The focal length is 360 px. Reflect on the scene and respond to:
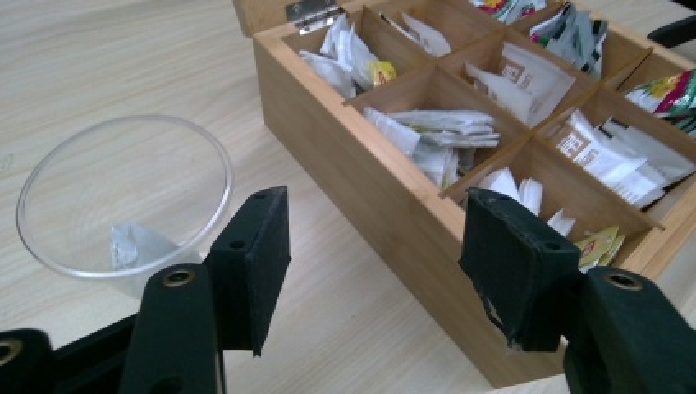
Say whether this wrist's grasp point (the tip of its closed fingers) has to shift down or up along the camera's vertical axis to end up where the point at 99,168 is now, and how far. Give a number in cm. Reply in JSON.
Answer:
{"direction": "up", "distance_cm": 1.9}

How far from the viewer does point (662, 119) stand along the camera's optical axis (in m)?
0.205

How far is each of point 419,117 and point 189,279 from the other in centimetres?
15.5

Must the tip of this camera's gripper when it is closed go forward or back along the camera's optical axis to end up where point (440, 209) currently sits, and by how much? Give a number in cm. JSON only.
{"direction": "forward", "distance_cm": 4.0}

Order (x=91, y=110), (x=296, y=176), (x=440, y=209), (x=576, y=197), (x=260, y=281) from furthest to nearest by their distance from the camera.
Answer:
(x=91, y=110), (x=296, y=176), (x=576, y=197), (x=440, y=209), (x=260, y=281)

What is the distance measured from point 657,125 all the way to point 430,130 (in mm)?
129

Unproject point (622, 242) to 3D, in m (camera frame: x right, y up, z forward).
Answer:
(0.129, -0.021, 0.165)

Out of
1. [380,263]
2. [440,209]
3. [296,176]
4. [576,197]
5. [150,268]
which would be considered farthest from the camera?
[296,176]

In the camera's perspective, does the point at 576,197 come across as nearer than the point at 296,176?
Yes

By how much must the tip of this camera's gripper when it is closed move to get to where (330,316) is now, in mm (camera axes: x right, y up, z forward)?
(-19, -59, 85)

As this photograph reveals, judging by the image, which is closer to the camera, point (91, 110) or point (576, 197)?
point (576, 197)

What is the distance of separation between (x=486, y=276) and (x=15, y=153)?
310 mm

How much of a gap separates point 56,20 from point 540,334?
449 millimetres

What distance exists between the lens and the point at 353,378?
0.182 metres

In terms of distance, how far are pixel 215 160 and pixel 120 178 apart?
46 millimetres

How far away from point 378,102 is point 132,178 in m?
0.130

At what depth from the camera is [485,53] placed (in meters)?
0.240

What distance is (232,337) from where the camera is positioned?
0.076m

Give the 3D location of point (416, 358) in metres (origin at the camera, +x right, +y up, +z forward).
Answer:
(0.036, -0.086, 0.189)

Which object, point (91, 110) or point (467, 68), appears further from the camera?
point (91, 110)

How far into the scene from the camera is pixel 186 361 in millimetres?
50

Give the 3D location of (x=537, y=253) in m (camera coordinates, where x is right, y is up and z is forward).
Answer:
(0.037, -0.011, 0.070)

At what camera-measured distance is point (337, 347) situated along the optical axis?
0.190 m

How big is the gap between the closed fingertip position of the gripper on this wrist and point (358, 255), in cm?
11.0

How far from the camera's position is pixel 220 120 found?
0.900ft

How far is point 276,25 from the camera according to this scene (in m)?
0.222

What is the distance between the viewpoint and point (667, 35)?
35.5 centimetres
